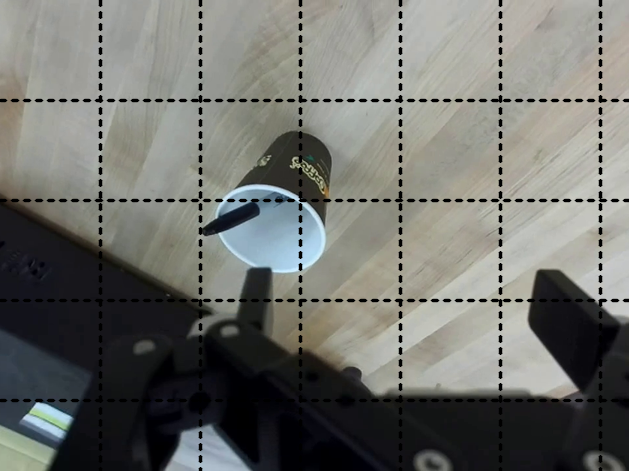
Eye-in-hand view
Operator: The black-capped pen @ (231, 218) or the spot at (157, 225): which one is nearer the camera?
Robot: It looks like the black-capped pen @ (231, 218) is nearer.
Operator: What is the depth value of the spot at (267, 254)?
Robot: Estimated at 16.0 inches.
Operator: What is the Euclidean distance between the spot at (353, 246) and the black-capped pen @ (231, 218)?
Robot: I'd say 7.2 inches.
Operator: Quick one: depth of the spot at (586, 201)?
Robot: The spot at (586, 201) sits about 16.7 inches away.
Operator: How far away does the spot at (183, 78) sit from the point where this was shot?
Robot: Approximately 16.8 inches.
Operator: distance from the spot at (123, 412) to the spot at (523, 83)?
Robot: About 14.7 inches, straight-line.
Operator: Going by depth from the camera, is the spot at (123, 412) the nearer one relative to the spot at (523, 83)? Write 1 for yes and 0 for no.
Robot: 1
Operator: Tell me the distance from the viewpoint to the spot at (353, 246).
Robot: Roughly 20.4 inches from the viewpoint.
